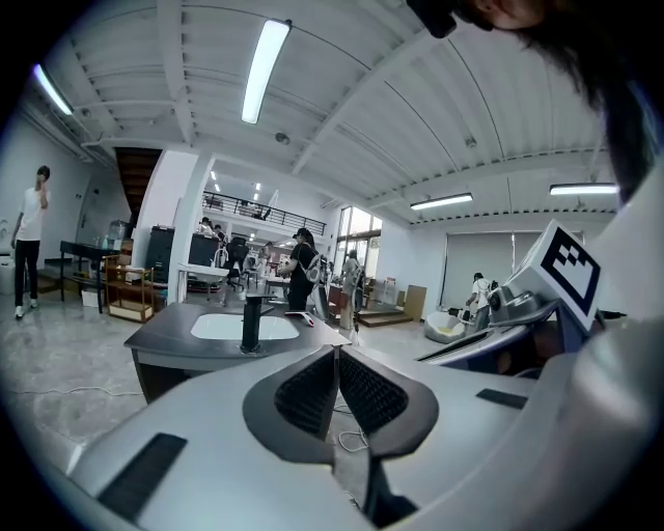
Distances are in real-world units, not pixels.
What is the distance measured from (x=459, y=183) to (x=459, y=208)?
1.34m

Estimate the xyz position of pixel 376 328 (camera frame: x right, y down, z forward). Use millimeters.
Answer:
(899, 1334, 3201)

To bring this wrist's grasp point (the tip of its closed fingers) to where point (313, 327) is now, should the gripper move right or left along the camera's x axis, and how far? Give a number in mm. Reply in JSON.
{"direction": "left", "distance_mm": 113}

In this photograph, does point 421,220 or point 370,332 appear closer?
point 370,332

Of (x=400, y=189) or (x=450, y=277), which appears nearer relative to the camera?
(x=400, y=189)

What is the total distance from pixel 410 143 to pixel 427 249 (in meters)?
3.13

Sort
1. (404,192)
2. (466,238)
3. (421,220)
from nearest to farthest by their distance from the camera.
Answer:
1. (404,192)
2. (466,238)
3. (421,220)

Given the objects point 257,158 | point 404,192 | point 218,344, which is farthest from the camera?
point 404,192

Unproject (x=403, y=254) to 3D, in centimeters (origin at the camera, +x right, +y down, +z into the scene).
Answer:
(212.4, -37.4, 462.0)

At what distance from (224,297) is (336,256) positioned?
432.0cm

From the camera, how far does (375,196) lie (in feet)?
10.91

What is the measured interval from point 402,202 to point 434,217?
44.34 inches

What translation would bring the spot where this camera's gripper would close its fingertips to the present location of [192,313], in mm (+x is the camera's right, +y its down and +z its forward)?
(-675, 168, 462)

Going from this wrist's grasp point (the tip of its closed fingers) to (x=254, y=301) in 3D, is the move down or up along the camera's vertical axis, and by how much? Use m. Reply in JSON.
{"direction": "down", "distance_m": 0.049}

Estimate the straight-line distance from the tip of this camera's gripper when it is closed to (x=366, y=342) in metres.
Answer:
2.69

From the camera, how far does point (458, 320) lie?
2778 mm

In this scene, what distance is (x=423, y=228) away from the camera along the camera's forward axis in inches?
163.42

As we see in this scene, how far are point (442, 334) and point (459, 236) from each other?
265.0cm

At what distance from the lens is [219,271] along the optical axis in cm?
205.5

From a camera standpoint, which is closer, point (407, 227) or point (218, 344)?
point (218, 344)

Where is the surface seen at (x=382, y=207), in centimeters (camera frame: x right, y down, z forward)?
(120.8, -148.6, 373.0)

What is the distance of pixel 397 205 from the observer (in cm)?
355.2

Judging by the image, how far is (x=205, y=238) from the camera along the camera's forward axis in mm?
2187

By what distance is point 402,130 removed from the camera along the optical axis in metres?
1.46

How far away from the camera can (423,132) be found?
139.1 centimetres

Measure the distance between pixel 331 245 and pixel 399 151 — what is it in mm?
4406

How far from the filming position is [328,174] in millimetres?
2777
